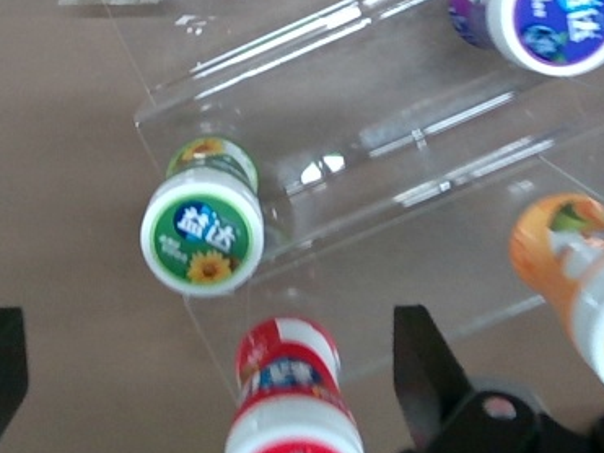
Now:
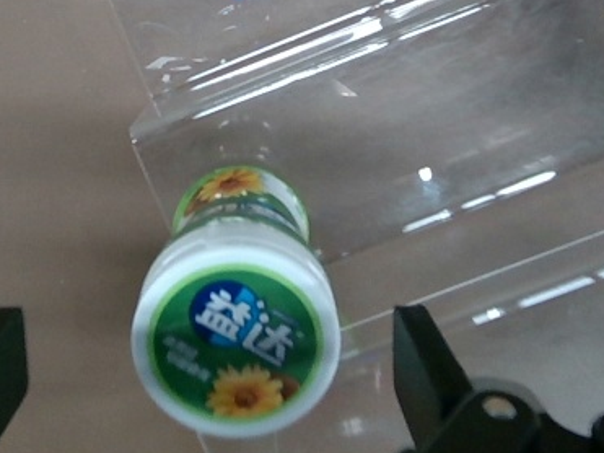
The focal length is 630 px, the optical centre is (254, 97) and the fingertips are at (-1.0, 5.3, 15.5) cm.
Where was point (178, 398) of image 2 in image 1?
[170, 273]
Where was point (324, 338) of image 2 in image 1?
[253, 233]
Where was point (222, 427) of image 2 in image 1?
[197, 289]
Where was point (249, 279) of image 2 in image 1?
[208, 200]
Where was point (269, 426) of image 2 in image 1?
[224, 287]
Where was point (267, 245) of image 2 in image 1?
[220, 181]
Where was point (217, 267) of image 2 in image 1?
[188, 193]
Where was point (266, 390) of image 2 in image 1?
[221, 265]
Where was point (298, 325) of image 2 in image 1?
[237, 226]
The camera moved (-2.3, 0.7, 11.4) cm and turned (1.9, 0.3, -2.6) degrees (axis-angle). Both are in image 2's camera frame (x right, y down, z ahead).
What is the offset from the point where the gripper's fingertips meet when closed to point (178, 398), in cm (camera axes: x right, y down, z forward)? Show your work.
Match in image 1: (170, 273)
Lens distortion: small
Without the rotation = (170, 273) rotated by (-1.9, -0.3, 2.6) degrees = (157, 292)
Parallax in y = 292 - 398 = -106 px
Pixels from centre = 292 - 97 = 195 px
Depth = (focal length * move down - pixels from centre * move ahead) / parallax = (630 * 0.7 - 195 * 11.4) / (-106) = (441 - 2223) / (-106) = -1782 / (-106) = 16.8 cm
Right of the camera = (x - centre x) * depth / focal length = (178 - 254) * 16.8 / 630 = -2.0 cm
Down from the camera = (y - centre y) * depth / focal length = (398 - 97) * 16.8 / 630 = 8.0 cm
Offset = (right, down, depth) - fingertips = (-2.0, 8.0, 16.8) - (-1.0, 5.3, 15.5) = (-1.0, 2.7, 1.3) cm
Between the fingers? no
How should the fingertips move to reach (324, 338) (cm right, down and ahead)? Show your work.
Match in image 1: (253, 233)
Lens distortion: small
Without the rotation = (253, 233) rotated by (-1.9, -0.3, 2.6) degrees = (243, 255)
Parallax in y = 255 - 338 = -83 px
Pixels from centre = 255 - 97 = 158 px
Depth = (focal length * move down - pixels from centre * move ahead) / parallax = (630 * 0.7 - 158 * 11.4) / (-83) = (441 - 1801.2) / (-83) = -1360.2 / (-83) = 16.4 cm
Right of the camera = (x - centre x) * depth / focal length = (324 - 254) * 16.4 / 630 = 1.8 cm
Down from the camera = (y - centre y) * depth / focal length = (338 - 97) * 16.4 / 630 = 6.3 cm
Offset = (right, down, depth) - fingertips = (1.8, 6.3, 16.4) - (-1.0, 5.3, 15.5) = (2.8, 1.0, 0.9) cm
Between the fingers? maybe
